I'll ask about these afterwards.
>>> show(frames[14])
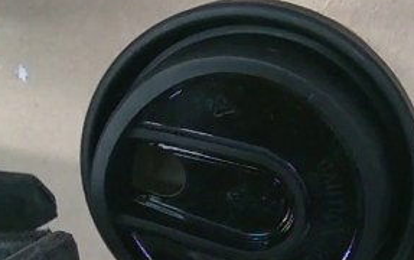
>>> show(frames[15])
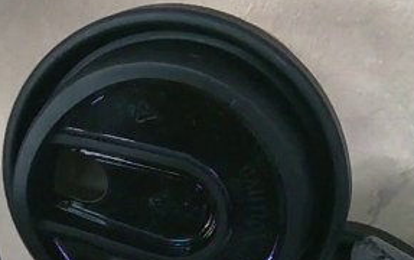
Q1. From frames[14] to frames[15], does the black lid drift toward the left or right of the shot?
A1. left

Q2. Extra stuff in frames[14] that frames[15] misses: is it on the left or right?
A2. left

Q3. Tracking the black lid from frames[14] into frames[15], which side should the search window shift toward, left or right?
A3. left

